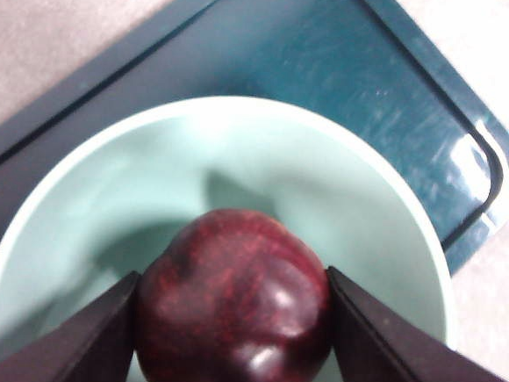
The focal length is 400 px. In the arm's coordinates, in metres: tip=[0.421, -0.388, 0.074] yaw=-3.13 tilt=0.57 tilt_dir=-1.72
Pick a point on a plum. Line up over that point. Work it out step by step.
Plum: at (236, 303)
Spot straight below the gripper: (237, 280)
Error right in the picture: about -0.003 m
Error up in the picture: about -0.005 m
Picture right, in the arm's axes = (cos(yaw), sin(yaw)) = (cos(-3.13), sin(-3.13)) = (-1.000, -0.012)
Picture up, in the arm's axes = (-sin(yaw), cos(yaw)) = (0.012, -1.000)
Move = error right * picture right + error up * picture up = -0.003 * (-1.000, -0.012) + (-0.005) * (0.012, -1.000) = (0.003, 0.005) m
New position = tip + move = (0.421, -0.388) + (0.003, 0.005) = (0.424, -0.383) m
Length of the move = sqrt(0.003^2 + 0.005^2) = 0.006 m
Lined up before the move (within 0.02 m)? 0.006 < 0.02, so yes
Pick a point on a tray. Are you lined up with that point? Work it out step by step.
Tray: at (368, 71)
Spot straight below the gripper: (237, 280)
Error right in the picture: about 0.063 m
Error up in the picture: about 0.089 m
Picture right, in the arm's axes = (cos(yaw), sin(yaw)) = (cos(-3.13), sin(-3.13)) = (-1.000, -0.012)
Picture up, in the arm's axes = (-sin(yaw), cos(yaw)) = (0.012, -1.000)
Move = error right * picture right + error up * picture up = 0.063 * (-1.000, -0.012) + 0.089 * (0.012, -1.000) = (-0.062, -0.090) m
New position = tip + move = (0.421, -0.388) + (-0.062, -0.090) = (0.359, -0.478) m
Length of the move = sqrt((-0.062)^2 + (-0.090)^2) = 0.109 m
Lined up (within 0.02 m)? 0.109 >= 0.02, so no
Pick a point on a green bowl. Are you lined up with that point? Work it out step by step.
Green bowl: at (61, 210)
Spot straight below the gripper: (237, 280)
Error right in the picture: about -0.050 m
Error up in the picture: about 0.020 m
Picture right, in the arm's axes = (cos(yaw), sin(yaw)) = (cos(-3.13), sin(-3.13)) = (-1.000, -0.012)
Picture up, in the arm's axes = (-sin(yaw), cos(yaw)) = (0.012, -1.000)
Move = error right * picture right + error up * picture up = -0.050 * (-1.000, -0.012) + 0.020 * (0.012, -1.000) = (0.050, -0.019) m
New position = tip + move = (0.421, -0.388) + (0.050, -0.019) = (0.471, -0.407) m
Length of the move = sqrt(0.050^2 + (-0.019)^2) = 0.053 m
Lined up (within 0.02 m)? 0.053 >= 0.02, so no
